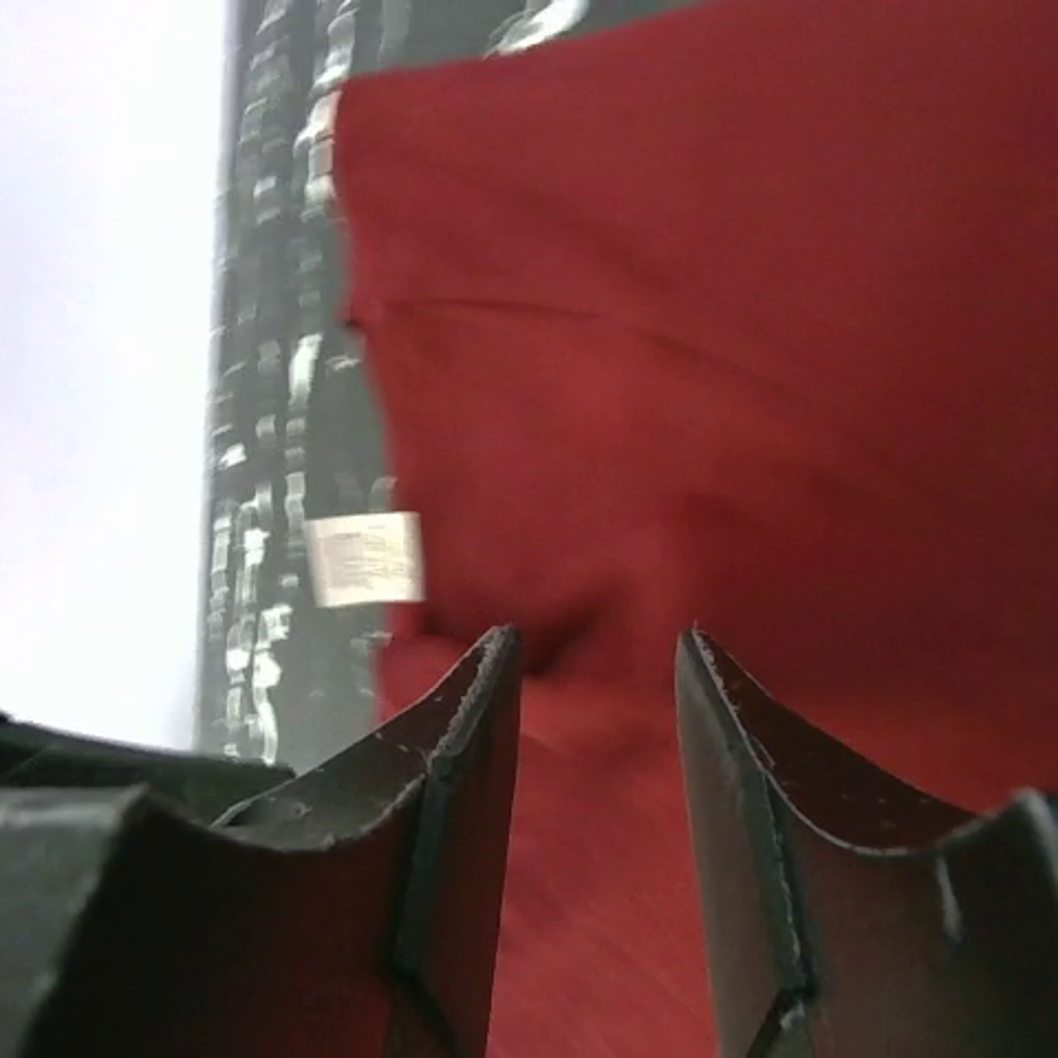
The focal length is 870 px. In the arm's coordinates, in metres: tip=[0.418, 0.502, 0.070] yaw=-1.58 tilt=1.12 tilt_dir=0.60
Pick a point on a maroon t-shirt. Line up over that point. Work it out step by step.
Maroon t-shirt: at (849, 336)
Spot straight below the gripper: (760, 626)
Gap right in the picture ≈ 0.023 m
Gap up in the picture ≈ 0.055 m
Picture right, in the arm's axes = (cos(yaw), sin(yaw)) = (cos(-1.58), sin(-1.58)) = (-0.009, -1.000)
Picture up, in the arm's axes = (-sin(yaw), cos(yaw)) = (1.000, -0.009)
Move = gap right × picture right + gap up × picture up = 0.023 × (-0.009, -1.000) + 0.055 × (1.000, -0.009) = (0.055, -0.023) m
Goal = tip + move = (0.418, 0.502) + (0.055, -0.023) = (0.473, 0.479) m
Length of the move = √(0.055² + (-0.023)²) = 0.060 m
Lined up to begin with (within 0.02 m)? 0.060 ≥ 0.02, so no
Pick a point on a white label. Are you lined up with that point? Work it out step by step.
White label: at (364, 556)
Spot straight below the gripper: (760, 626)
Gap right in the picture ≈ -0.158 m
Gap up in the picture ≈ 0.009 m
Picture right, in the arm's axes = (cos(yaw), sin(yaw)) = (cos(-1.58), sin(-1.58)) = (-0.009, -1.000)
Picture up, in the arm's axes = (-sin(yaw), cos(yaw)) = (1.000, -0.009)
Move = gap right × picture right + gap up × picture up = -0.158 × (-0.009, -1.000) + 0.009 × (1.000, -0.009) = (0.010, 0.158) m
Goal = tip + move = (0.418, 0.502) + (0.010, 0.158) = (0.428, 0.660) m
Length of the move = √(0.010² + 0.158²) = 0.158 m
Lined up (within 0.02 m)? 0.158 ≥ 0.02, so no
